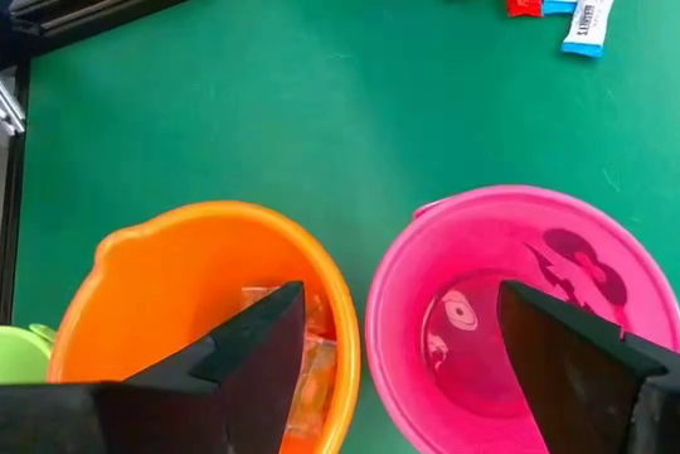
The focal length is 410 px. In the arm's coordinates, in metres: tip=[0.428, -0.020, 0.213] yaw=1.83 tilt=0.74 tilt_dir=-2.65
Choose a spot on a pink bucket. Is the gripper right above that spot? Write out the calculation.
Pink bucket: pixel (464, 347)
Going straight down, the gripper lands at: (443, 352)
Error right in the image ≈ 0.016 m
Error up in the image ≈ 0.004 m
Image right, in the arm's axes = (cos(yaw), sin(yaw)) = (cos(1.83), sin(1.83)) = (-0.256, 0.967)
Image up, in the arm's axes = (-sin(yaw), cos(yaw)) = (-0.967, -0.256)
Move = error right * image right + error up * image up = 0.016 * (-0.256, 0.967) + 0.004 * (-0.967, -0.256) = (-0.008, 0.014) m
Goal = tip + move = (0.428, -0.020) + (-0.008, 0.014) = (0.420, -0.006) m
Distance to move = sqrt((-0.008)^2 + 0.014^2) = 0.016 m
Lined up (within 0.02 m)? 0.016 < 0.02, so yes
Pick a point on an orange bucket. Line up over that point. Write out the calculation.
Orange bucket: pixel (200, 290)
Going straight down, the gripper lands at: (443, 352)
Error right in the image ≈ -0.163 m
Error up in the image ≈ 0.039 m
Image right, in the arm's axes = (cos(yaw), sin(yaw)) = (cos(1.83), sin(1.83)) = (-0.256, 0.967)
Image up, in the arm's axes = (-sin(yaw), cos(yaw)) = (-0.967, -0.256)
Move = error right * image right + error up * image up = -0.163 * (-0.256, 0.967) + 0.039 * (-0.967, -0.256) = (0.004, -0.168) m
Goal = tip + move = (0.428, -0.020) + (0.004, -0.168) = (0.432, -0.188) m
Distance to move = sqrt(0.004^2 + (-0.168)^2) = 0.168 m
Lined up already (within 0.02 m)? 0.168 >= 0.02, so no
